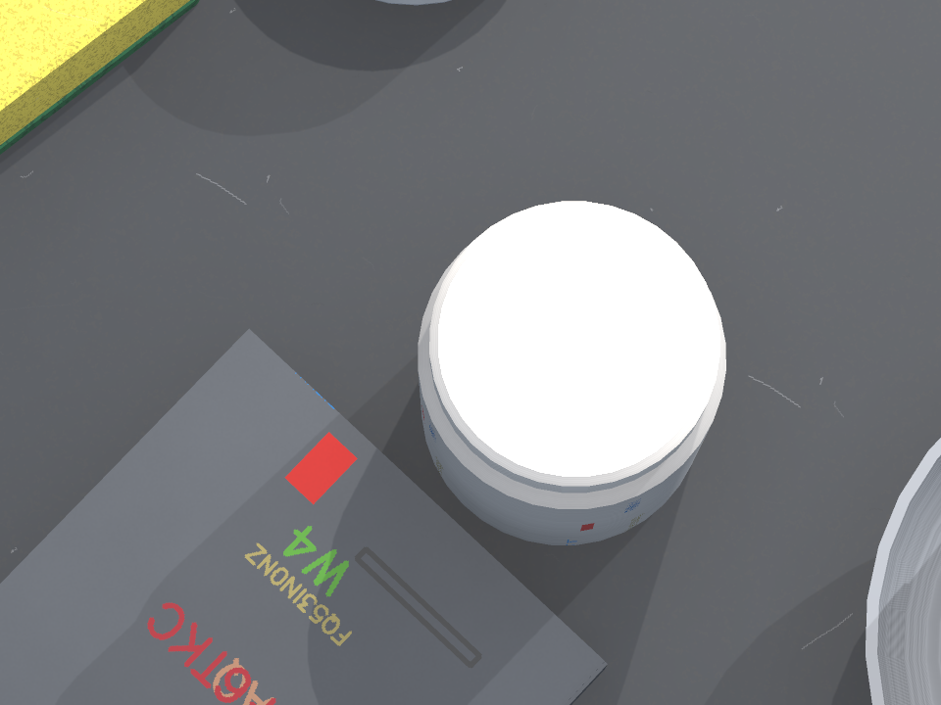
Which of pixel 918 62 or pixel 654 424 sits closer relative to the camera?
pixel 654 424

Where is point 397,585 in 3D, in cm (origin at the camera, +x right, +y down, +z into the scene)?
(-1.9, 6.0, 78.1)

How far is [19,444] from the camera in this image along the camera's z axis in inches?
31.72

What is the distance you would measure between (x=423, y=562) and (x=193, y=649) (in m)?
0.063

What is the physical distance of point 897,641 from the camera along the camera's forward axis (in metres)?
0.769

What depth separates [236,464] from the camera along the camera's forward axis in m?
0.787

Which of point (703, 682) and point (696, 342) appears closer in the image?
point (696, 342)

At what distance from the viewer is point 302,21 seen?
2.716ft

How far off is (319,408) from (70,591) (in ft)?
0.262

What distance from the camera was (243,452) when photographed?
788 mm

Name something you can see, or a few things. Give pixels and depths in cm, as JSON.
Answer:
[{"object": "jar", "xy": [569, 372], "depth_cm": 71.3}]

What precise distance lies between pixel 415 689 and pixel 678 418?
11.5cm

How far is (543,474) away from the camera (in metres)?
0.708

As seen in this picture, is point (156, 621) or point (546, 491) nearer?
point (546, 491)

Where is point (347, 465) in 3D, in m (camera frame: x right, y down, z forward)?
(-0.032, 0.029, 0.787)

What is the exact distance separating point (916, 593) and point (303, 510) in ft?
0.524

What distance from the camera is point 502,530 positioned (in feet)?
2.599

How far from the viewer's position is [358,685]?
30.57 inches
